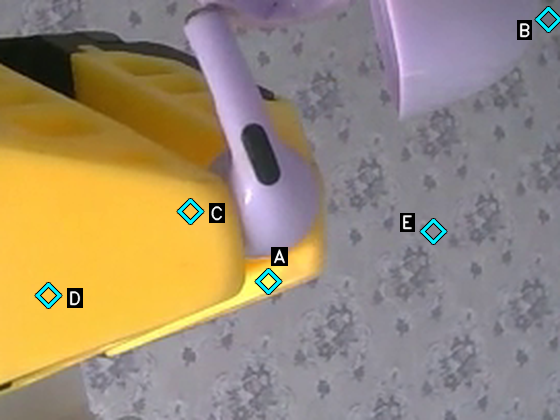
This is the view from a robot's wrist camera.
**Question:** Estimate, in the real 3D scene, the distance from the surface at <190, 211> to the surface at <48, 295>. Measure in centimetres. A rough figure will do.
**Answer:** Roughly 2cm.

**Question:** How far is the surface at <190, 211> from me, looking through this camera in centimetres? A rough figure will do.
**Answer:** Roughly 10cm.

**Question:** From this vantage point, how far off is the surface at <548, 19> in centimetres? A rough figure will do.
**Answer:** Roughly 78cm.

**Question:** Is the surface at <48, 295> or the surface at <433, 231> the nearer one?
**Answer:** The surface at <48, 295>.

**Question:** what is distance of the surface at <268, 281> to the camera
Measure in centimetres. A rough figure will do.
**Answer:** Roughly 12cm.

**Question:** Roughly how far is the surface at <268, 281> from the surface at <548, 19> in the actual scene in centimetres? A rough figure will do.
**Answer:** Roughly 74cm.

